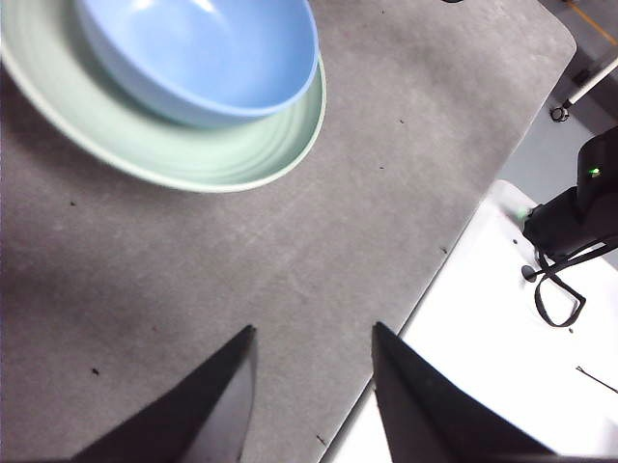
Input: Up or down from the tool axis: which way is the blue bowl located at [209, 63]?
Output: up
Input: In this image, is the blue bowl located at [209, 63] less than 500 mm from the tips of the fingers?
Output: Yep
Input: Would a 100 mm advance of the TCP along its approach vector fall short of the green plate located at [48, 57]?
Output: Yep
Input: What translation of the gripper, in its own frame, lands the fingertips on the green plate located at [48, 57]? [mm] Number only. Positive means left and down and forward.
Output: (168, -77, 191)
